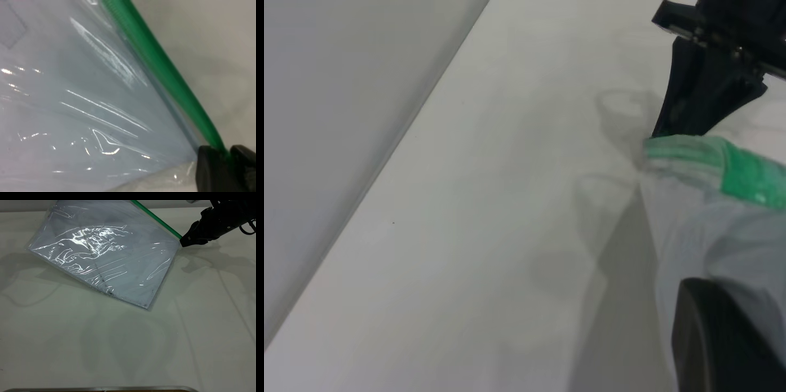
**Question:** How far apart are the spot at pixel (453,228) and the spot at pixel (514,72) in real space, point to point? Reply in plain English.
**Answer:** The Euclidean distance from the spot at pixel (453,228) to the spot at pixel (514,72) measures 16.2 centimetres.

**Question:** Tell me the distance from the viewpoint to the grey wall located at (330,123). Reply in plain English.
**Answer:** The camera is separated from the grey wall located at (330,123) by 36.7 centimetres.

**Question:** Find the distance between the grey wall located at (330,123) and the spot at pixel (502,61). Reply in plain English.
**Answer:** The vector from the grey wall located at (330,123) to the spot at pixel (502,61) has a length of 16.9 centimetres.

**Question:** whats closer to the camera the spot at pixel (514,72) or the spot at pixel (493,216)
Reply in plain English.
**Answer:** Measured from the camera, the closer of the spot at pixel (514,72) and the spot at pixel (493,216) is the spot at pixel (493,216).

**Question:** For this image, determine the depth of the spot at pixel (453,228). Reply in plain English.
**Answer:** In this image, the depth of the spot at pixel (453,228) is roughly 37.3 centimetres.

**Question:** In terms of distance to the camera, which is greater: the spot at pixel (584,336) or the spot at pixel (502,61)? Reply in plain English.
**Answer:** Comparing the spot at pixel (584,336) with the spot at pixel (502,61), the object at greater depth is the spot at pixel (502,61).

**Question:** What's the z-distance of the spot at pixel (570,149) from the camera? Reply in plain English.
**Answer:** From the viewpoint of this photo, the spot at pixel (570,149) is 40.7 centimetres away.

